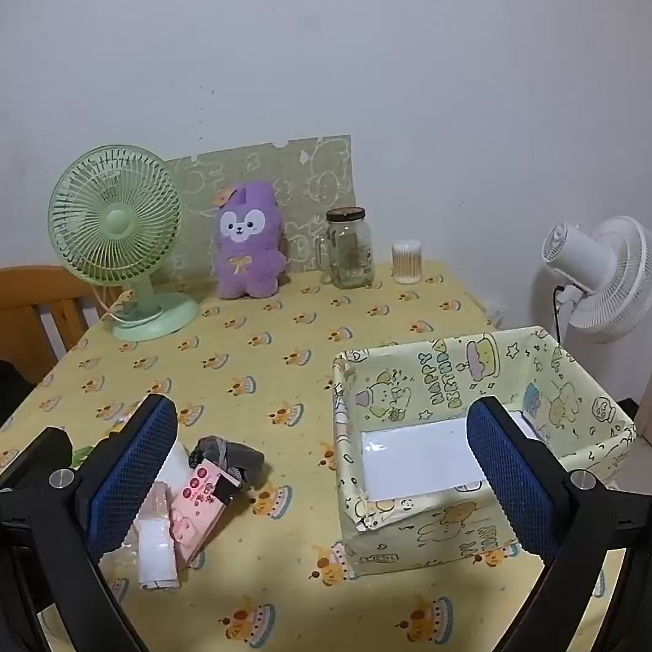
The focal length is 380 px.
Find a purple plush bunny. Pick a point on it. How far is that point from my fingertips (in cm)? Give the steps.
Where the fingertips would meet: at (324, 399), depth ~ 12.9 cm
Purple plush bunny: at (250, 262), depth ~ 68.1 cm
Forward = object depth - fingertip depth = 68.1 - 12.9 = 55.2 cm
Right of the fingertips ~ -13.0 cm
Down from the fingertips ~ -9.8 cm
Distance = sqrt(forward**2 + right**2 + down**2) = sqrt(55.2**2 + (-13.0)**2 + (-9.8)**2) = 57.6 cm
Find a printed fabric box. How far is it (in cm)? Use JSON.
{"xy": [416, 504], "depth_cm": 16.4}
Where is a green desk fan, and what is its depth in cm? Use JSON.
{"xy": [115, 204], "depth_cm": 47.1}
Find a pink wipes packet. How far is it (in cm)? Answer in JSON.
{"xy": [196, 507], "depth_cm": 24.6}
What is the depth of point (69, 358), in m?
0.55
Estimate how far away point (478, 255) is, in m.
0.81
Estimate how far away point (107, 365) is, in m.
0.52
